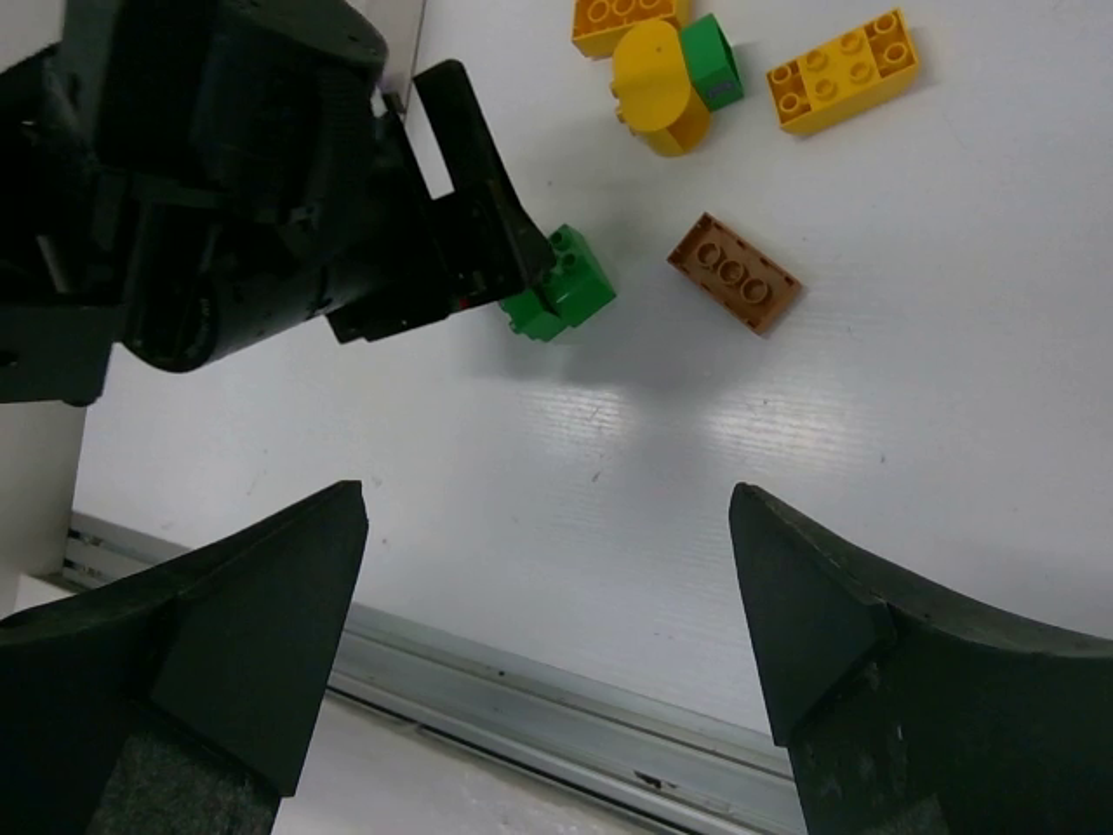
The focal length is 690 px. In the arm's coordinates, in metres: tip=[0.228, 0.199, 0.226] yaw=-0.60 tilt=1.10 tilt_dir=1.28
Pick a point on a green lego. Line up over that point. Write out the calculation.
Green lego: at (708, 56)
Going straight down, the gripper lands at: (787, 507)
Gap right in the image ≈ -0.020 m
Gap up in the image ≈ 0.220 m
Image right, in the arm's axes = (cos(yaw), sin(yaw)) = (cos(-0.60), sin(-0.60)) = (0.825, -0.565)
Image up, in the arm's axes = (-sin(yaw), cos(yaw)) = (0.565, 0.825)
Move = gap right × image right + gap up × image up = -0.020 × (0.825, -0.565) + 0.220 × (0.565, 0.825) = (0.108, 0.193) m
Goal = tip + move = (0.228, 0.199) + (0.108, 0.193) = (0.336, 0.392) m
Distance to move = √(0.108² + 0.193²) = 0.221 m
Lined up before moving (within 0.02 m)? 0.221 ≥ 0.02, so no
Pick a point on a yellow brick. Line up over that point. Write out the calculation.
Yellow brick: at (853, 73)
Going straight down, the gripper lands at: (787, 507)
Gap right in the image ≈ 0.044 m
Gap up in the image ≈ 0.197 m
Image right, in the arm's axes = (cos(yaw), sin(yaw)) = (cos(-0.60), sin(-0.60)) = (0.825, -0.565)
Image up, in the arm's axes = (-sin(yaw), cos(yaw)) = (0.565, 0.825)
Move = gap right × image right + gap up × image up = 0.044 × (0.825, -0.565) + 0.197 × (0.565, 0.825) = (0.148, 0.138) m
Goal = tip + move = (0.228, 0.199) + (0.148, 0.138) = (0.376, 0.337) m
Distance to move = √(0.148² + 0.138²) = 0.202 m
Lined up before moving (within 0.02 m)? 0.202 ≥ 0.02, so no
